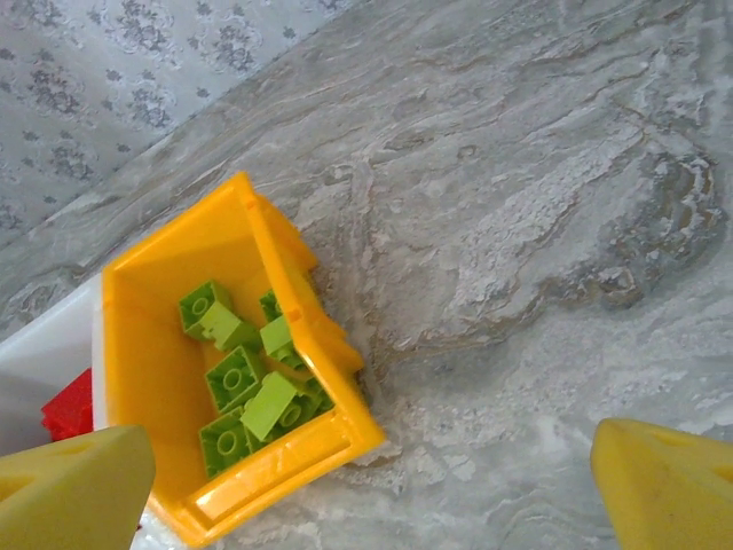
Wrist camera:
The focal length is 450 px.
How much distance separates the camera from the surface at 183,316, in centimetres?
roughly 32.2 centimetres
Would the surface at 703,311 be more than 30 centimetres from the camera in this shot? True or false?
false
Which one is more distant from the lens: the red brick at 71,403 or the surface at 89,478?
the red brick at 71,403
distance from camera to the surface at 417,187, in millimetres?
roughly 322 millimetres
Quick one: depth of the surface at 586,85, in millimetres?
roughly 301 millimetres
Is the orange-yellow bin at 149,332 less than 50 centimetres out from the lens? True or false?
true
